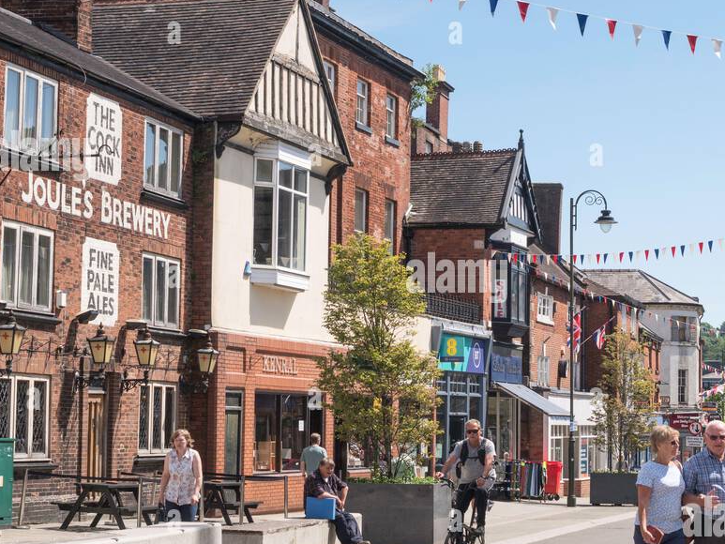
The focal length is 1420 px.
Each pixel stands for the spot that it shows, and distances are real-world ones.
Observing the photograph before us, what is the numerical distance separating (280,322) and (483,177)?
600 inches

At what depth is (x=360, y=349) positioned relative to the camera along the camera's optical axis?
25.6m

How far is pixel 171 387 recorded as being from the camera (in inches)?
1074

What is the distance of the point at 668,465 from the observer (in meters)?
11.9

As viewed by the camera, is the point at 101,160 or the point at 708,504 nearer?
the point at 708,504

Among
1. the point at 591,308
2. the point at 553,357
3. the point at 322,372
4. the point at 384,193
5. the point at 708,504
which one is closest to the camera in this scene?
the point at 708,504

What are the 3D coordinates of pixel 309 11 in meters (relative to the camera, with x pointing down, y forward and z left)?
(-5.70, 31.41, 1.16)

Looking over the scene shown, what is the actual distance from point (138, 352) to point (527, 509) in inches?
608

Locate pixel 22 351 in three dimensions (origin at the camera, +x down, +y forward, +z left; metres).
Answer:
(1.27, 22.88, 5.38)

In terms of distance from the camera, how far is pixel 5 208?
890 inches

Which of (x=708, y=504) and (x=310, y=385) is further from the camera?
(x=310, y=385)

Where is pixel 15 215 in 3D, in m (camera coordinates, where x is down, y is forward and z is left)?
(-0.89, 22.87, 5.48)

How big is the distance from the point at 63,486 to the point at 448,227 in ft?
68.6

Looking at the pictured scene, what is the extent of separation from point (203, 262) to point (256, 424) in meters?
3.84

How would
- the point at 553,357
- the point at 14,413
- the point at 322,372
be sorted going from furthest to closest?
1. the point at 553,357
2. the point at 322,372
3. the point at 14,413

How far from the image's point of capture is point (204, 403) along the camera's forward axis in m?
27.8

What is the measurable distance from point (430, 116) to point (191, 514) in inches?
1514

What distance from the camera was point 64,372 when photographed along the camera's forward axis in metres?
23.9

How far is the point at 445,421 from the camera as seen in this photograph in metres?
40.8

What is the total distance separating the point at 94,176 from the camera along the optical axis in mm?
24984

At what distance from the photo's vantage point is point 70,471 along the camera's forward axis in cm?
2387

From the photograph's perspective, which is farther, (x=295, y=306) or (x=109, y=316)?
(x=295, y=306)

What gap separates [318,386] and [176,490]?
9600 mm
